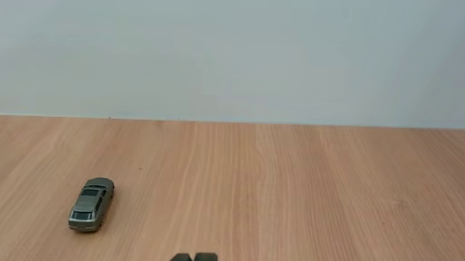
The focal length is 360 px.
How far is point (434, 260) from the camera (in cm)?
29.1
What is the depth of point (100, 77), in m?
0.458
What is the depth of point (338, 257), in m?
0.292
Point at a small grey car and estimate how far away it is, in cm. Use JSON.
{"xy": [92, 203], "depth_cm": 31.0}
